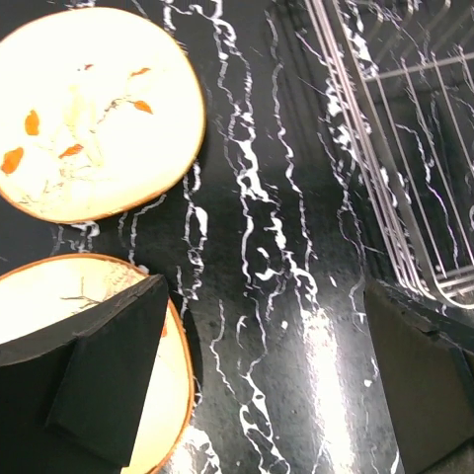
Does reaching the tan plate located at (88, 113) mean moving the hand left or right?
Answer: It's left for the tan plate located at (88, 113).
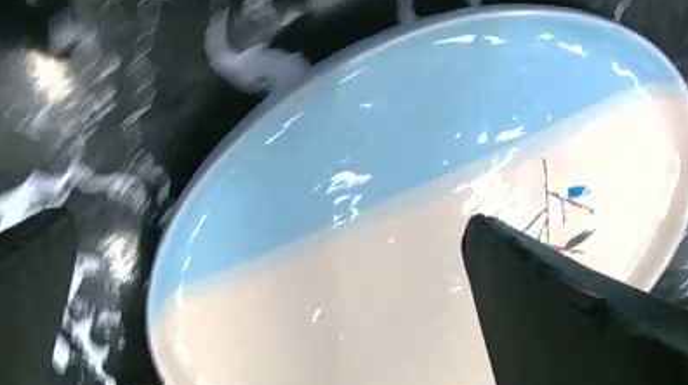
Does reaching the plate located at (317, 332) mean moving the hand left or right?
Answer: It's right for the plate located at (317, 332).
